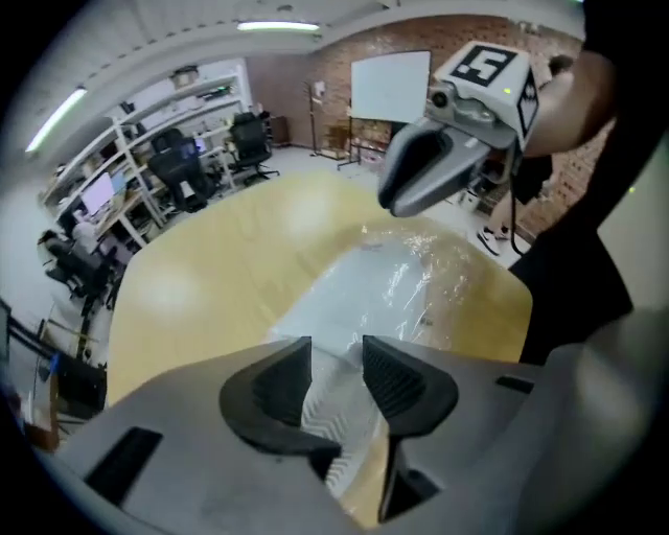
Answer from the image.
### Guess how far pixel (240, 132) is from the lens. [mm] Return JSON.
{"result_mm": 1729}

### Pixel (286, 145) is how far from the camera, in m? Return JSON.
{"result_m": 4.314}

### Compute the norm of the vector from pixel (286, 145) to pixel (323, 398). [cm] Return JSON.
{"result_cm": 595.6}

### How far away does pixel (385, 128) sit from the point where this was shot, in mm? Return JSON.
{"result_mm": 1686}

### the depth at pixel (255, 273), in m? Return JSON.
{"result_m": 0.191}

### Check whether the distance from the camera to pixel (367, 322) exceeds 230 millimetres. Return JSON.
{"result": false}

